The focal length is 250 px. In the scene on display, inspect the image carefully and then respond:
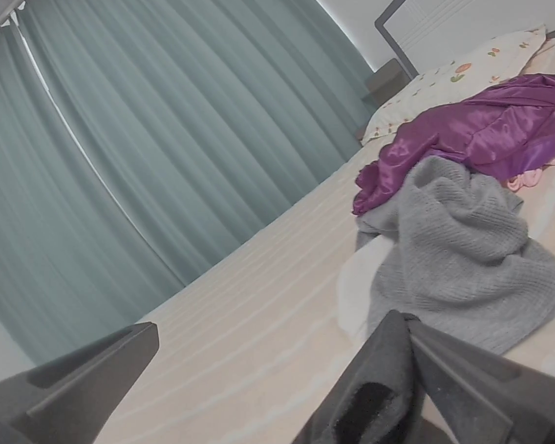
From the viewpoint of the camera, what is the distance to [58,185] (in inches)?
48.89

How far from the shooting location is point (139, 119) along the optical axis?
4.089 ft

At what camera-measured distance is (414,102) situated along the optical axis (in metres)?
0.714

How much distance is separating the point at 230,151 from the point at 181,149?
0.272m

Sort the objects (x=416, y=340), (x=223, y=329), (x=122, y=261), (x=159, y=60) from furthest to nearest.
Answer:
(x=122, y=261) > (x=159, y=60) > (x=223, y=329) > (x=416, y=340)

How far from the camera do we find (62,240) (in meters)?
1.303

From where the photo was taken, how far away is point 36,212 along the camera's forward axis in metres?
1.248

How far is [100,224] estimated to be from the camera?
4.327ft

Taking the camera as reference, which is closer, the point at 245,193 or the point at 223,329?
the point at 223,329

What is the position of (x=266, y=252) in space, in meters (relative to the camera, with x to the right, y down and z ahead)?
(-0.031, 0.092, 0.751)

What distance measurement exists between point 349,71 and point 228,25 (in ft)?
2.569

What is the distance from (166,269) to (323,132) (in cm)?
121.8

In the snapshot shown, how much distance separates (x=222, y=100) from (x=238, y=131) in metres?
0.200

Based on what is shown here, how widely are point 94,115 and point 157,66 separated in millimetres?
475

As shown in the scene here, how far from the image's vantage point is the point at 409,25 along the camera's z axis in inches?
33.29

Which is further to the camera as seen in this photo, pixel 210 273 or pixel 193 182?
pixel 193 182

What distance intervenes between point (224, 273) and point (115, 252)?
92.3cm

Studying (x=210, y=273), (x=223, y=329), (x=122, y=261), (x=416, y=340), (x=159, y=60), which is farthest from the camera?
(x=122, y=261)

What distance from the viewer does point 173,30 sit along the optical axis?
1172 mm

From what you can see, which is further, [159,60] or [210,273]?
[159,60]

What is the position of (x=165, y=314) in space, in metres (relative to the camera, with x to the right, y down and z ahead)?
(-0.431, 0.364, 0.909)

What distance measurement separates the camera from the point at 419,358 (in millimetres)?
72

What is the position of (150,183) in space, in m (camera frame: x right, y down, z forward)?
(-0.715, -0.210, 1.319)
